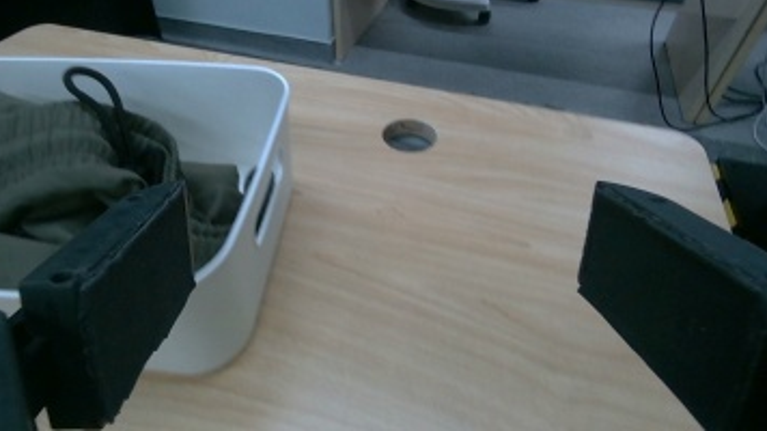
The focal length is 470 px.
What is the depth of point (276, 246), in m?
0.334
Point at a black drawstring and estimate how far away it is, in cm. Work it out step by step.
Pixel: (110, 117)
Endpoints: (76, 66), (130, 144)
Apparent size = √((130 - 76)² + (144 - 66)²) = 95 px
Real size ≈ 6.3 cm
Depth = focal length · real size / apparent size = 470 · 6.3 / 95 = 31.2 cm
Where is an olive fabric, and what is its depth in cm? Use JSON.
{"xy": [3, 182], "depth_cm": 27.5}
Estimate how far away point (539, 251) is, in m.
0.330
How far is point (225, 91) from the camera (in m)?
0.356
